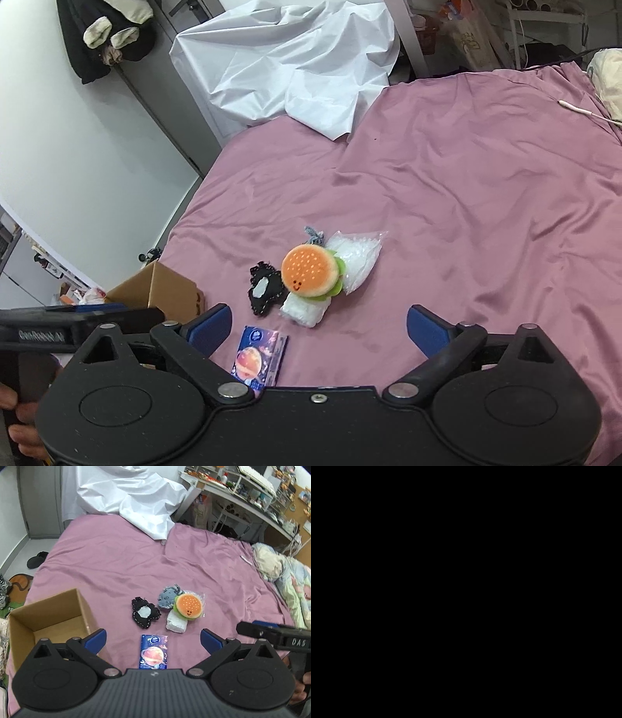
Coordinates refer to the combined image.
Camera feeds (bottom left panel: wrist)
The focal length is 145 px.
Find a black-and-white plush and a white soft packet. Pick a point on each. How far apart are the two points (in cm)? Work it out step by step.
Black-and-white plush: at (145, 614), depth ≈ 29.8 cm
White soft packet: at (177, 623), depth ≈ 28.3 cm
Offset in the image plane ≈ 6.7 cm
Depth offset = 29.8 - 28.3 = 1.5 cm
Distance = √(offset in the image plane² + depth offset²) = √(6.7² + 1.5²) = 6.9 cm
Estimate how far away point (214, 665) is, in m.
0.062
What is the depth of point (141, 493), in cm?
57.6
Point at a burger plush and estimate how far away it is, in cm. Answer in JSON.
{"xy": [188, 606], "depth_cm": 27.6}
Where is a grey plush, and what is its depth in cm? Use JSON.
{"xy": [168, 596], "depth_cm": 32.2}
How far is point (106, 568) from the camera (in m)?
0.370
